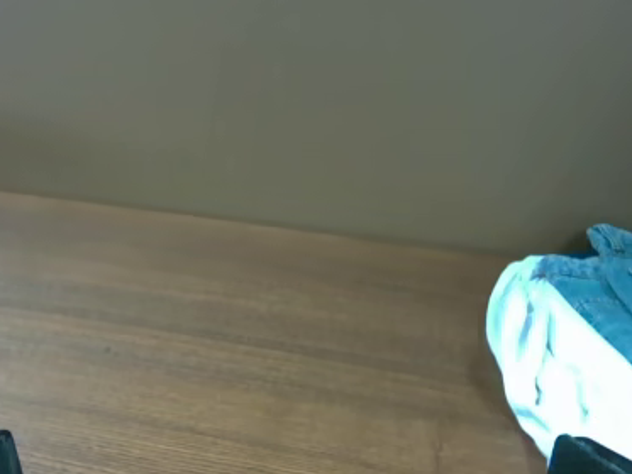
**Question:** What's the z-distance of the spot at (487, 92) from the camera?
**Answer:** Approximately 55.1 centimeters.

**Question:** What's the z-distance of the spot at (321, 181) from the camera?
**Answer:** Approximately 61.3 centimeters.

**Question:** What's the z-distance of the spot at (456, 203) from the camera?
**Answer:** Approximately 60.9 centimeters.

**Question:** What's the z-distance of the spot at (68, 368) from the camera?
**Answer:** Approximately 38.5 centimeters.

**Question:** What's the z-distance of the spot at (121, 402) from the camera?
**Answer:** Approximately 35.9 centimeters.

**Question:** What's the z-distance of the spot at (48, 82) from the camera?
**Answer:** Approximately 58.9 centimeters.

